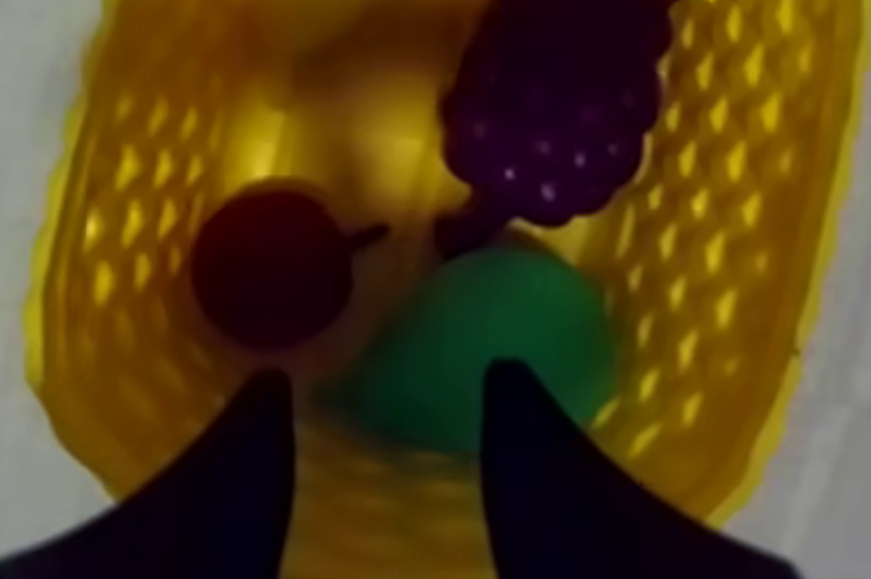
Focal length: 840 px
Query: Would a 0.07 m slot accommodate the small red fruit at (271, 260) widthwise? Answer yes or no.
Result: yes
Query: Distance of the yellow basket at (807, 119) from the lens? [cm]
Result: Roughly 20.6 cm.
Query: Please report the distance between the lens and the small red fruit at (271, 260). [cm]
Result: Depth: 24.8 cm.
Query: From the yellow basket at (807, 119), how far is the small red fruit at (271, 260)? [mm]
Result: ~158 mm
